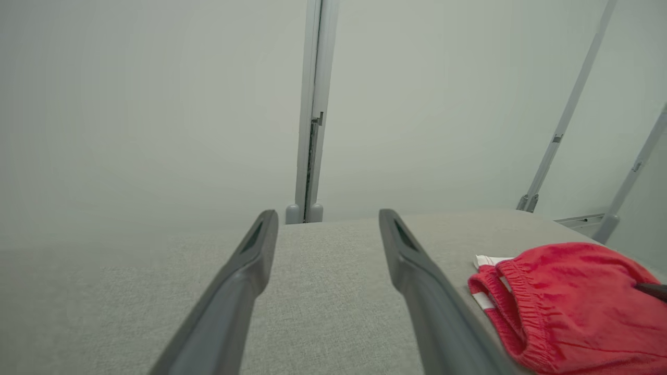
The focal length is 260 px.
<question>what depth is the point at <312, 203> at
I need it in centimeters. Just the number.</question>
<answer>75.7</answer>
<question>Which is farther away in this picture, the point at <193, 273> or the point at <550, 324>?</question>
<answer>point at <193, 273></answer>
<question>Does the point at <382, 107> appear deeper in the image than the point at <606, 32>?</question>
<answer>Nope.</answer>
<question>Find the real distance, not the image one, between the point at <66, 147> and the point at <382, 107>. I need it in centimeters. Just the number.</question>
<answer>72.6</answer>
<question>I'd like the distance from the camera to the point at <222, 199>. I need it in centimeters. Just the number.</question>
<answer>65.8</answer>
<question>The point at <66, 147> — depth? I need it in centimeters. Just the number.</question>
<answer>50.0</answer>
